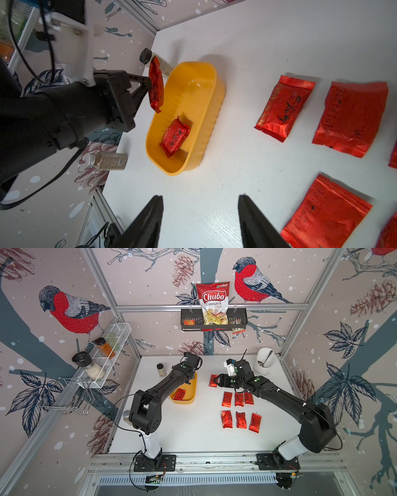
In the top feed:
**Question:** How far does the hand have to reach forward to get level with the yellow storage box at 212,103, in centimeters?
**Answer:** The along-axis distance from the fingertips to the yellow storage box at 212,103 works out to 21.7cm.

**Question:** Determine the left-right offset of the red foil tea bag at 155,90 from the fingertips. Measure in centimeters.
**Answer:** Taken left-right from the claw, the red foil tea bag at 155,90 is located 8.3cm left.

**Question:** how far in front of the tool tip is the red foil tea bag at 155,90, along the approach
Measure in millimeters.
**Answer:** The forward offset of the red foil tea bag at 155,90 from the gripper's fingertips along the gripper's axis is 195mm.

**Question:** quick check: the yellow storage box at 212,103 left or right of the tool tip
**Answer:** With the gripper as reference, the yellow storage box at 212,103 sits to the right.

